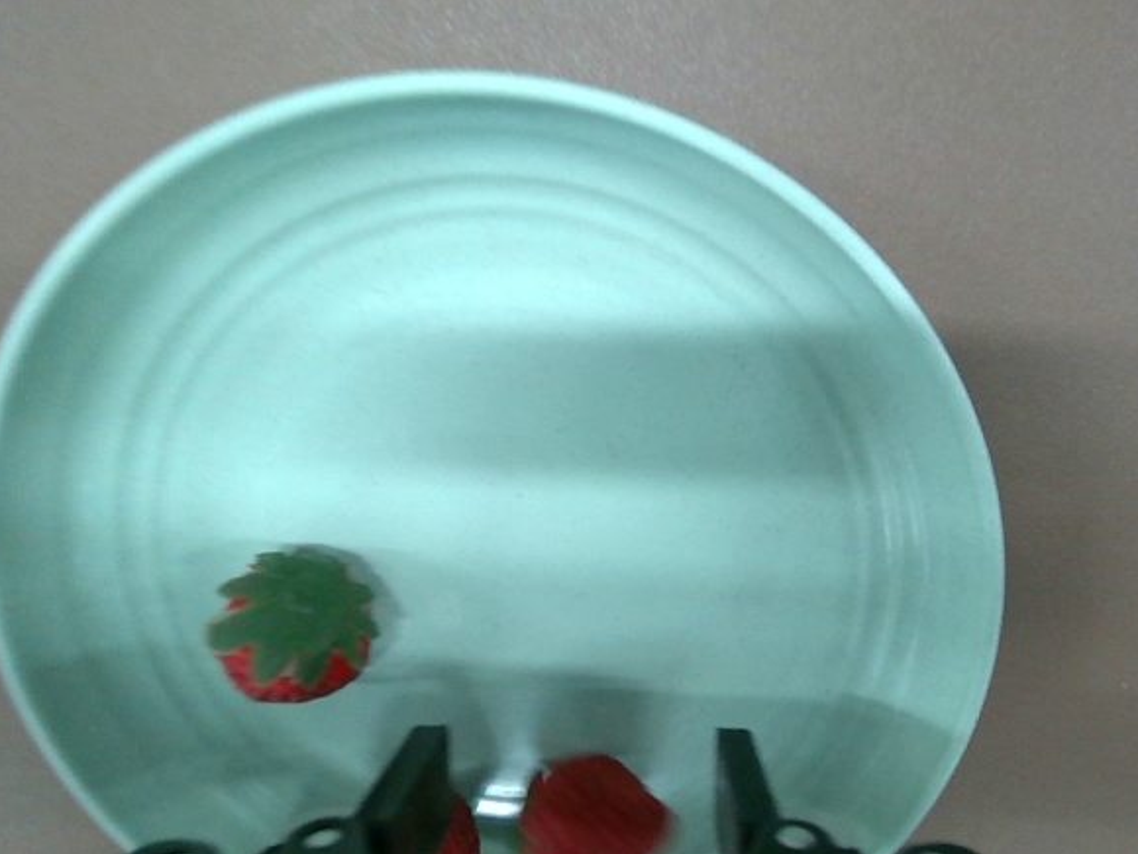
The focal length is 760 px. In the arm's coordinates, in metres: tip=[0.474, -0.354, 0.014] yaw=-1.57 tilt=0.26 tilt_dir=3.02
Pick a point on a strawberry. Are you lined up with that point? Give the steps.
Strawberry: at (589, 827)
Going straight down, the gripper lands at: (586, 716)
Offset right in the image ≈ 0.002 m
Offset up in the image ≈ -0.013 m
Image right, in the arm's axes = (cos(yaw), sin(yaw)) = (cos(-1.57), sin(-1.57)) = (0.001, -1.000)
Image up, in the arm's axes = (-sin(yaw), cos(yaw)) = (1.000, 0.001)
Move = offset right × image right + offset up × image up = 0.002 × (0.001, -1.000) + (-0.013) × (1.000, 0.001) = (-0.013, -0.002) m
Goal = tip + move = (0.474, -0.354) + (-0.013, -0.002) = (0.461, -0.356) m
Length of the move = √((-0.013)² + (-0.002)²) = 0.013 m
Lined up (within 0.02 m)? 0.013 < 0.02, so yes
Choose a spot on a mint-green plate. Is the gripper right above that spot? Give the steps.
Mint-green plate: at (511, 340)
Going straight down, the gripper lands at: (586, 716)
Offset right in the image ≈ -0.012 m
Offset up in the image ≈ 0.089 m
Image right, in the arm's axes = (cos(yaw), sin(yaw)) = (cos(-1.57), sin(-1.57)) = (0.001, -1.000)
Image up, in the arm's axes = (-sin(yaw), cos(yaw)) = (1.000, 0.001)
Move = offset right × image right + offset up × image up = -0.012 × (0.001, -1.000) + 0.089 × (1.000, 0.001) = (0.089, 0.012) m
Goal = tip + move = (0.474, -0.354) + (0.089, 0.012) = (0.563, -0.342) m
Length of the move = √(0.089² + 0.012²) = 0.090 m
Lined up (within 0.02 m)? 0.090 ≥ 0.02, so no
